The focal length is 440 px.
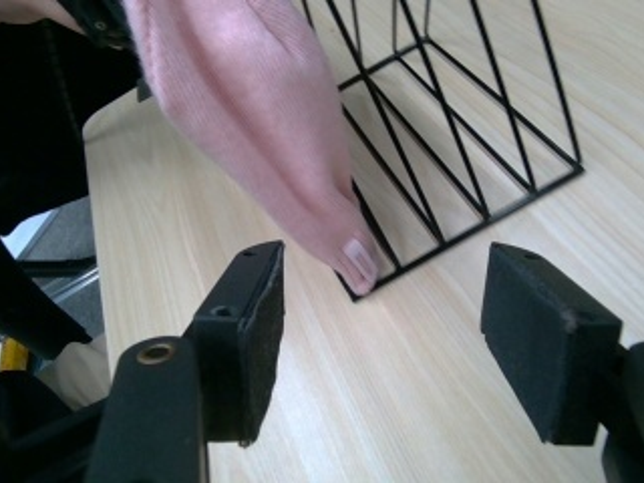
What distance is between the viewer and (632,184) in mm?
243

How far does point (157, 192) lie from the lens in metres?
0.39

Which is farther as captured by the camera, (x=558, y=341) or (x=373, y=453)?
(x=373, y=453)

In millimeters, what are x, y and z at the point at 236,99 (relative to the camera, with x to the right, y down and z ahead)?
(-35, -59, 182)

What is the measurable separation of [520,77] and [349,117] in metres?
0.13

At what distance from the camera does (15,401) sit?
406 millimetres

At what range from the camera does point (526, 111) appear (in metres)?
0.30

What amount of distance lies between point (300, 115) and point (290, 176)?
0.094ft

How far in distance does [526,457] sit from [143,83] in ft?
1.67

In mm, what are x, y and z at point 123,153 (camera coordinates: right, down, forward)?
(-197, -87, 444)

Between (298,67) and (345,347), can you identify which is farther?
(345,347)

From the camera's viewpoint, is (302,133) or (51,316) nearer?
(302,133)

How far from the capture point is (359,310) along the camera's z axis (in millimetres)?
265

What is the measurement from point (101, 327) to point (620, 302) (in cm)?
130.4

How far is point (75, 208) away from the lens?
1.59 m

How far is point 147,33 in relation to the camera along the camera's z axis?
161 mm

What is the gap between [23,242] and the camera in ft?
5.00

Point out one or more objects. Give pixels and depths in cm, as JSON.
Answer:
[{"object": "rack", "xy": [477, 129], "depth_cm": 30.3}, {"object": "cloth", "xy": [258, 121], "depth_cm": 18.8}]
